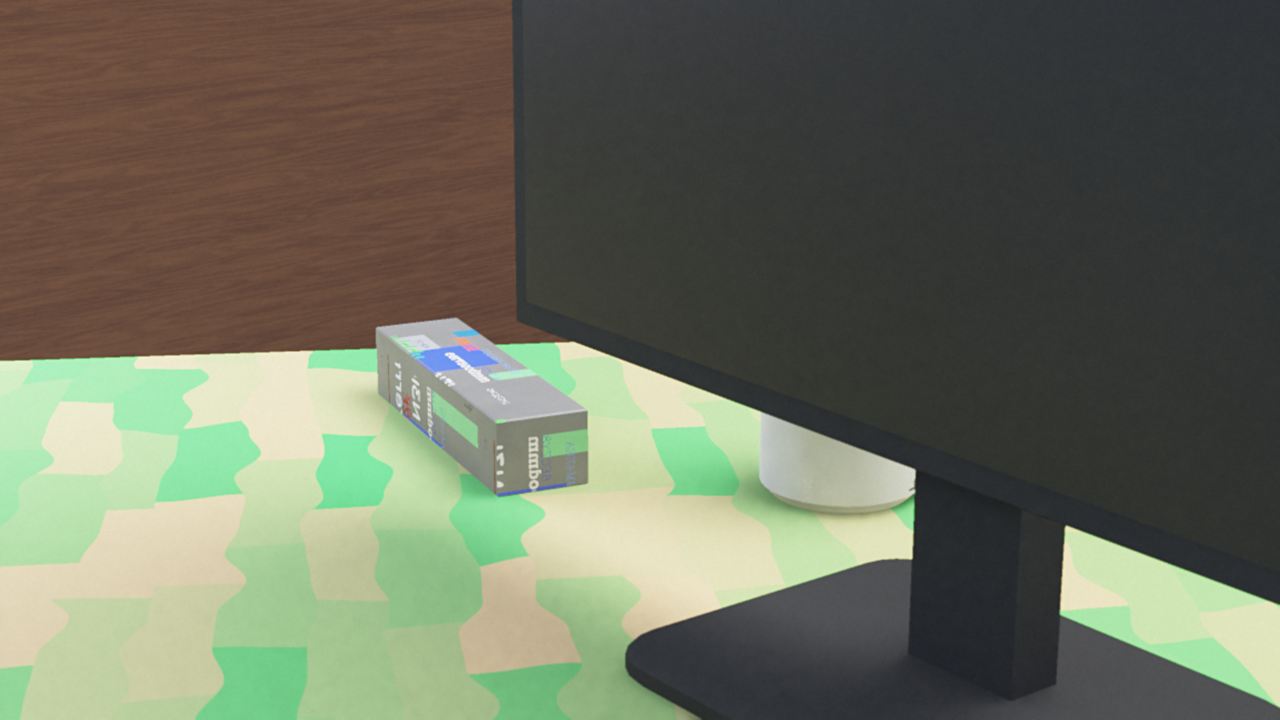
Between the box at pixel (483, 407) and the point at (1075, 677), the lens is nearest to the point at (1075, 677).
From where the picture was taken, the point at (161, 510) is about 1049 mm away.
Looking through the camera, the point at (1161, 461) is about 735 mm away.
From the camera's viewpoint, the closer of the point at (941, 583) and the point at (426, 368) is the point at (941, 583).
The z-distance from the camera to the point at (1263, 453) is 701 mm.
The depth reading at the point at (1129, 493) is 749 mm.
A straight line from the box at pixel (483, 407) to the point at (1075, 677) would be 349 mm long.
